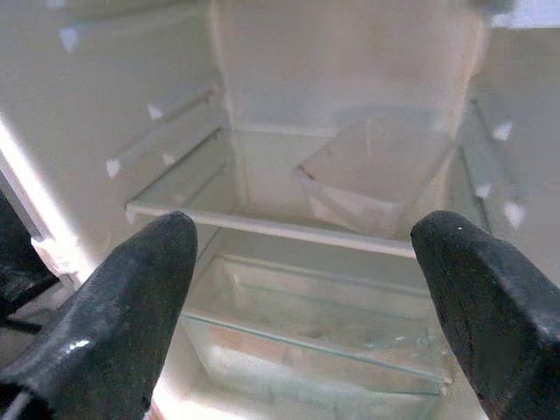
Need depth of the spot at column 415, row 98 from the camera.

44.1 centimeters

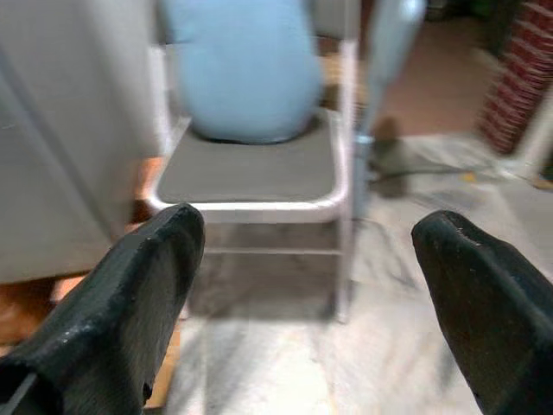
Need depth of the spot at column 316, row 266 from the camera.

97.8 centimeters

